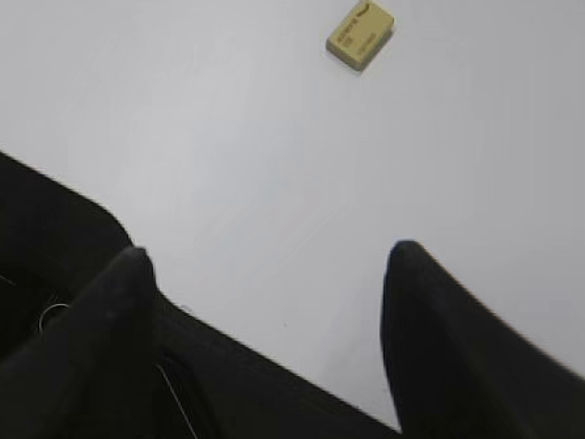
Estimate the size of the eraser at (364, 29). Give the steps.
True size ≈ 3.4 cm
Edges: (341, 59), (381, 9)
Size in the image = √((381 − 341)² + (59 − 9)²) = 64 px
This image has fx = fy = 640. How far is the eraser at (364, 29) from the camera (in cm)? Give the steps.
Distance = focal length × true size / size in the image = 640 × 3.4 / 64 = 34.0 cm
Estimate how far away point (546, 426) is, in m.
0.066
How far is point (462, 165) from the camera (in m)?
0.323
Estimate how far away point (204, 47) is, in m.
0.339
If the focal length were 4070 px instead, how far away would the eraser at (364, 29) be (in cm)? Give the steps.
Distance = focal length × true size / size in the image = 4070 × 3.4 / 64 = 216.2 cm
